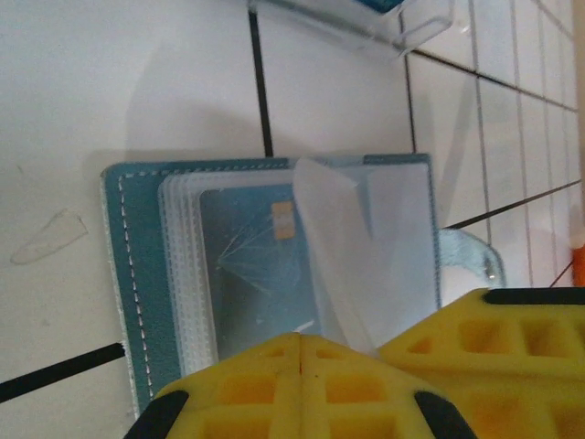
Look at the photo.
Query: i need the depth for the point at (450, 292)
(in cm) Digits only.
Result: 21.3
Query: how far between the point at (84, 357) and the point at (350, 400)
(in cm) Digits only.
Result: 6.0
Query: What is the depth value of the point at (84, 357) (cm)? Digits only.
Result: 8.2
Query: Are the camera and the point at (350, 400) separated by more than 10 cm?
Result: No
